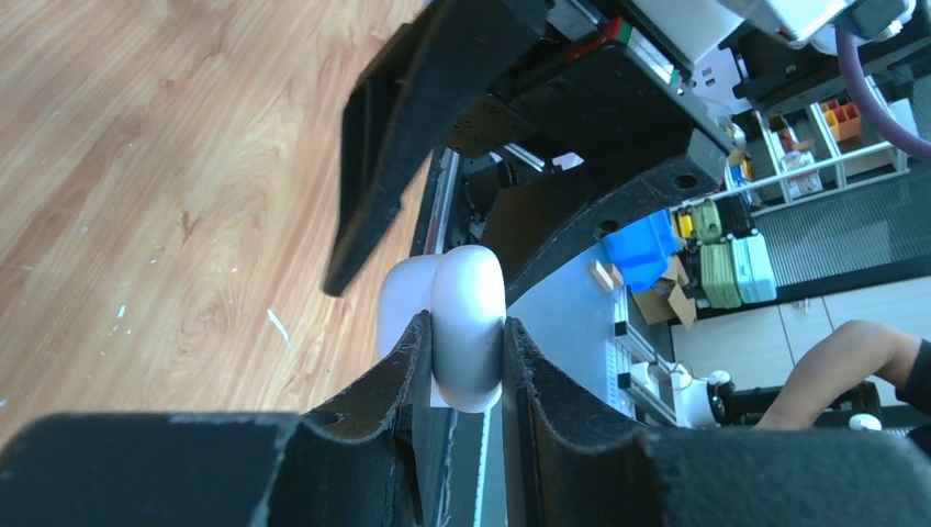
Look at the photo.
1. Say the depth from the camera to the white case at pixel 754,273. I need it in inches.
147.5 in
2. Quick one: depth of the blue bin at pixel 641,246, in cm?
97.3 cm
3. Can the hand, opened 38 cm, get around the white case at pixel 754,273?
yes
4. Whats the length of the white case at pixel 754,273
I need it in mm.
542 mm
